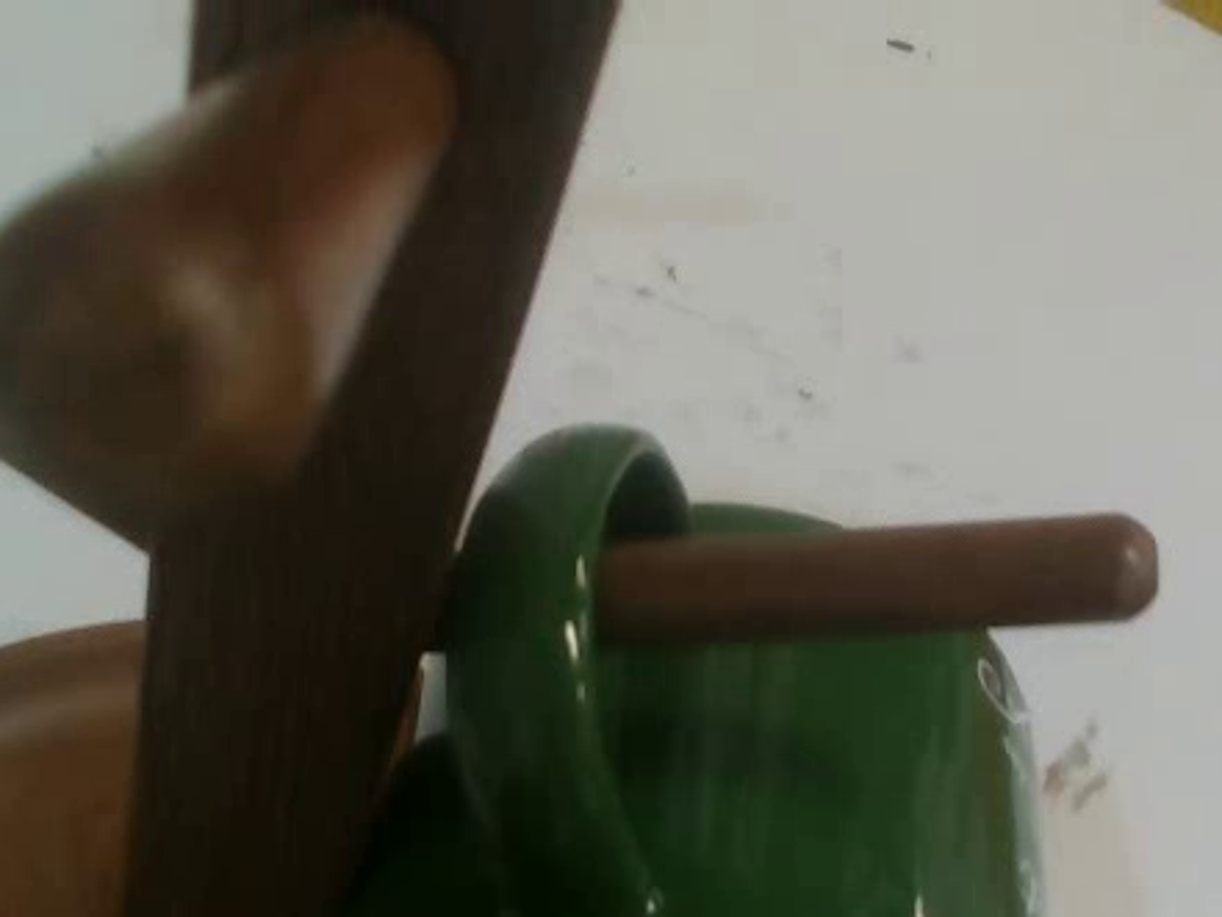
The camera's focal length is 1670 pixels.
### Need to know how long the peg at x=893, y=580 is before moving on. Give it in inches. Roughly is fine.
2 inches, roughly.

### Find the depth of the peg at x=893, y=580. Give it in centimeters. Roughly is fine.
Depth: 14 centimeters.

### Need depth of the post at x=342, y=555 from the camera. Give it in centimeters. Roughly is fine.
Approximately 13 centimeters.

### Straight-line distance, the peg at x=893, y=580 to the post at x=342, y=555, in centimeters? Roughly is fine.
Close to 4 centimeters.

